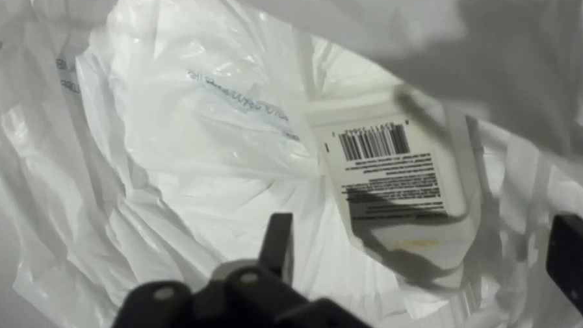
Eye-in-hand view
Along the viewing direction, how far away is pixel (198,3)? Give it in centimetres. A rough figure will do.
23 cm
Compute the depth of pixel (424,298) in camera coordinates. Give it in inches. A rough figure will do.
9 in
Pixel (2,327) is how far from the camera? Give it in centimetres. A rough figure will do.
56 cm
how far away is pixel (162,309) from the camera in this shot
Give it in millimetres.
104 mm
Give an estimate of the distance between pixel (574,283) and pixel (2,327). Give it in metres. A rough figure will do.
0.61 m
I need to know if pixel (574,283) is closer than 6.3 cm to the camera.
No
